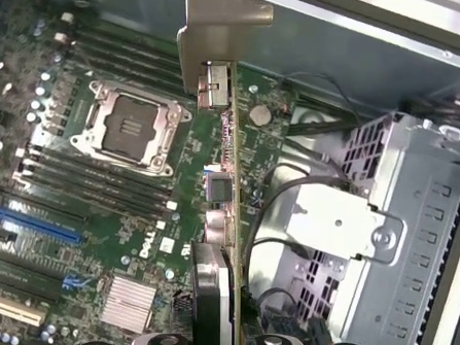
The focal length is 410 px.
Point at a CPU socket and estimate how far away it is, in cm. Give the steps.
Position in the image: (132, 123)
Endpoints: (89, 114), (172, 141)
Span in pixels = √((172 − 89)² + (141 − 114)²) = 87 px
Actual span ≈ 8.3 cm
Distance = focal length × actual span ÷ span in pixels = 410 × 8.3 ÷ 87 = 39.1 cm
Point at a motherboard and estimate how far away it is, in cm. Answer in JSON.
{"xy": [79, 142], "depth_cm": 38.6}
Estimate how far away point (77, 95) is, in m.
0.388
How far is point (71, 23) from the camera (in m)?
0.380
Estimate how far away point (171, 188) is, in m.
0.387
